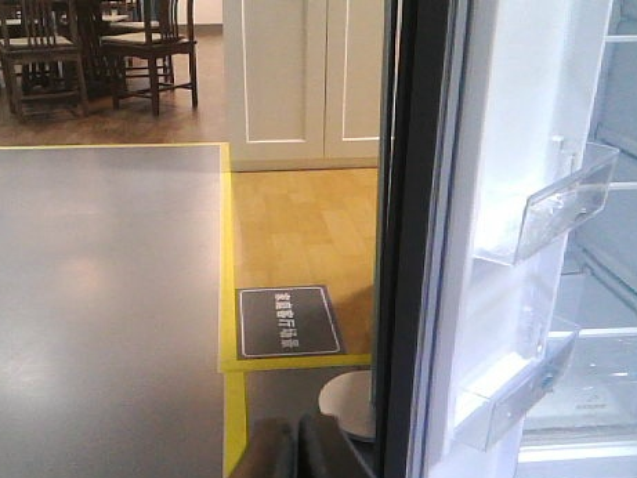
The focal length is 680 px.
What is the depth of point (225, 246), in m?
2.613
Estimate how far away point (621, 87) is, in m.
1.447
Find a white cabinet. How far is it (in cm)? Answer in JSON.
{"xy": [301, 76], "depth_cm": 343.6}
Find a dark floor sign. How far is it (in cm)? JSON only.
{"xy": [288, 321], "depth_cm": 207.2}
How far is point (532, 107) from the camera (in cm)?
87.2
